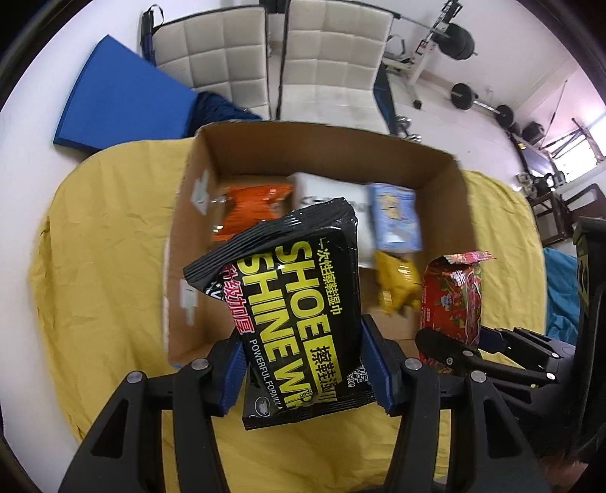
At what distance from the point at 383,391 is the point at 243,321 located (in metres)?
0.062

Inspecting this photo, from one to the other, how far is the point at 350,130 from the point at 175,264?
0.768 ft

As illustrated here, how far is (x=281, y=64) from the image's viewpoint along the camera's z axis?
67.7 cm

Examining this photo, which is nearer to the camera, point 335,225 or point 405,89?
point 335,225

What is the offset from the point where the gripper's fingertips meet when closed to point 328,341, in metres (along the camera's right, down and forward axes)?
(0.011, 0.003, -0.031)

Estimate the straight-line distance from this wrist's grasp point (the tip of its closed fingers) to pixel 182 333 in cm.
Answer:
15.0

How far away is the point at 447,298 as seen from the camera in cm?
15.9

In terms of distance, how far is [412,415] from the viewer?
5.0 centimetres

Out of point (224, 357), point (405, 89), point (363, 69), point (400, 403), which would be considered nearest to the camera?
point (400, 403)

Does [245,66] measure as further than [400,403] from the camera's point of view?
Yes

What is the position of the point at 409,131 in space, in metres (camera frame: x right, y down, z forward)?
(0.734, -0.881, 1.326)

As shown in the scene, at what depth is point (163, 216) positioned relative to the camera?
0.292 meters

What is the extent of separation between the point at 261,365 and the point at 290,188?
9.41 inches

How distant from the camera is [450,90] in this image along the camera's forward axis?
1.568 m

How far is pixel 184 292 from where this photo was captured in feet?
0.705

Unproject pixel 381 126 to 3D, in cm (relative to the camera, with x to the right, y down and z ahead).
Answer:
(29.7, -50.3, 75.6)

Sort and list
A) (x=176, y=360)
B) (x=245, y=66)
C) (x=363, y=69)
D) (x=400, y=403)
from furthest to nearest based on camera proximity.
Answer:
1. (x=363, y=69)
2. (x=245, y=66)
3. (x=176, y=360)
4. (x=400, y=403)

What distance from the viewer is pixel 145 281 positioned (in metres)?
0.270

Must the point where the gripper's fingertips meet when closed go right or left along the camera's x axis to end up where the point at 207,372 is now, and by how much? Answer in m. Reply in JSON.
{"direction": "left", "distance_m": 0.034}

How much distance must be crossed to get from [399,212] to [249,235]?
0.820 feet

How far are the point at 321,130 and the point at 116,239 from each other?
1.089ft

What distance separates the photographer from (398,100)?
1396 millimetres

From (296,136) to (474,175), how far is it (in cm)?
40.9

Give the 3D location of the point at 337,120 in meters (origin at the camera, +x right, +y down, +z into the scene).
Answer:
(0.122, -0.510, 0.746)

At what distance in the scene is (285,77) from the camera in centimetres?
72.4

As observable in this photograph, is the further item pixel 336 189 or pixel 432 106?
pixel 432 106

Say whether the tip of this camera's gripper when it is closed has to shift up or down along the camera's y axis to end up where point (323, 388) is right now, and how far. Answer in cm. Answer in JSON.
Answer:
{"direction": "down", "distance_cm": 3.0}
